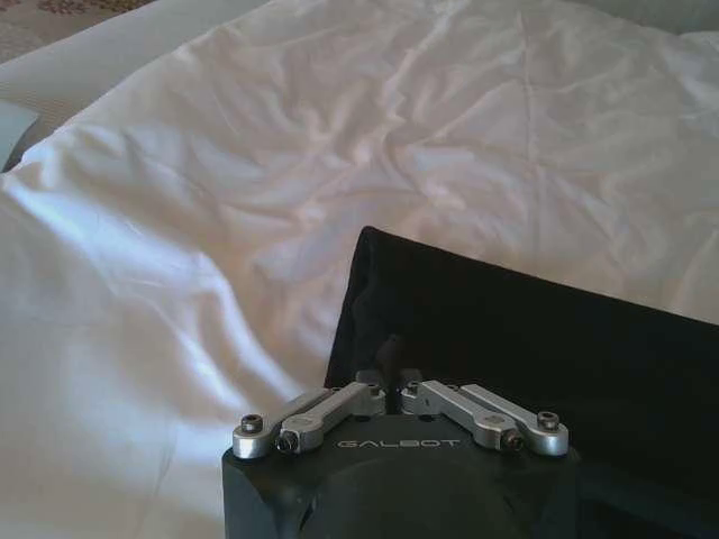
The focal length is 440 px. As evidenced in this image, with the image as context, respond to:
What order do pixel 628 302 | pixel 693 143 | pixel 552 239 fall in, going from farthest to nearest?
1. pixel 693 143
2. pixel 552 239
3. pixel 628 302

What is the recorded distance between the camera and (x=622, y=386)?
0.32 meters

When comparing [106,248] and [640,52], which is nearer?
[106,248]

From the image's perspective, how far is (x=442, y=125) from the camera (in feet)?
1.86

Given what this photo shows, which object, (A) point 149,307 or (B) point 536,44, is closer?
(A) point 149,307

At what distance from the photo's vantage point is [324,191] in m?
0.42

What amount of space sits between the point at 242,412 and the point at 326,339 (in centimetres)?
8.0

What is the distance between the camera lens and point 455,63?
73.1cm

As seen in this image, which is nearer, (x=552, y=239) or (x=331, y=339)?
(x=331, y=339)

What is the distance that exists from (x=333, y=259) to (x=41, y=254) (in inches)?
7.96

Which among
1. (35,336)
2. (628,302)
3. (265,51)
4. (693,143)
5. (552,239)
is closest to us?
(35,336)

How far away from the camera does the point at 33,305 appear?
0.879 feet

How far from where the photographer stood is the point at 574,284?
409 millimetres

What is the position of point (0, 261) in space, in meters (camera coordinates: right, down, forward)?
(-0.223, -0.009, 0.272)

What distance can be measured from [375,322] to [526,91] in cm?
54.6

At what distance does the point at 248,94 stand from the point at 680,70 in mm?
1015

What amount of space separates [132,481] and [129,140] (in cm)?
26.8

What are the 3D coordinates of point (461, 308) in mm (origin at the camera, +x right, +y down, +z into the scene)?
(80, 26, 356)

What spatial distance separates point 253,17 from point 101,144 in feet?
1.35

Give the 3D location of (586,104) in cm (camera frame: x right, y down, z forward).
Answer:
(36.5, -27.7, 71.5)

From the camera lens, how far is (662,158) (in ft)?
2.04

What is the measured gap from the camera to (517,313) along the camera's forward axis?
360 mm

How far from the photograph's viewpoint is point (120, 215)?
1.033ft
